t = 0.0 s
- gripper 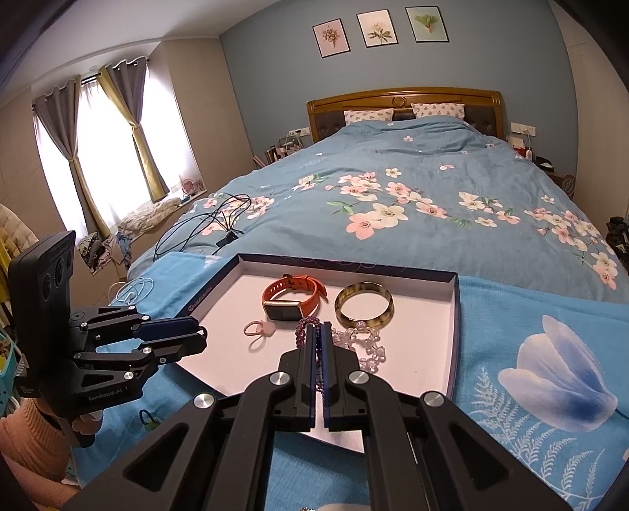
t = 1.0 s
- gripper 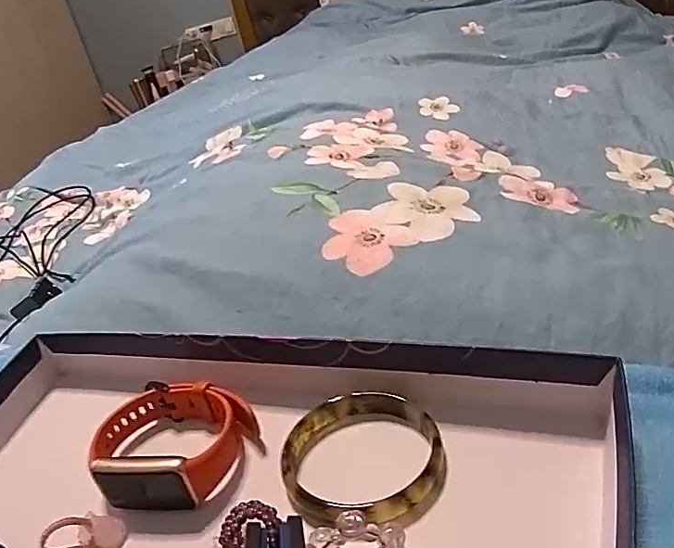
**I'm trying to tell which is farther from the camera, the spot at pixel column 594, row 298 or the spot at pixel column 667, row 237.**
The spot at pixel column 667, row 237 is further.

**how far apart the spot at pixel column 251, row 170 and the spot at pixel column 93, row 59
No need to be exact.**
Just about 2.5 m.

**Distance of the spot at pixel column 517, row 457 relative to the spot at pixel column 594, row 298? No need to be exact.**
They're about 0.2 m apart.

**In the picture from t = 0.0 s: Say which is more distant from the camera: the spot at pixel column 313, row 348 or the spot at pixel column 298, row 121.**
The spot at pixel column 298, row 121, by depth.

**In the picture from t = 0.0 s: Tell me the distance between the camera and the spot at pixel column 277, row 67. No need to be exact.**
The camera is 1.8 m from the spot at pixel column 277, row 67.

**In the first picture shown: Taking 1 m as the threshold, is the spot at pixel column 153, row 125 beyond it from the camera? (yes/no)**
yes

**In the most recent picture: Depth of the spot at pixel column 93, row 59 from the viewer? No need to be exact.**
That's 2.6 m.

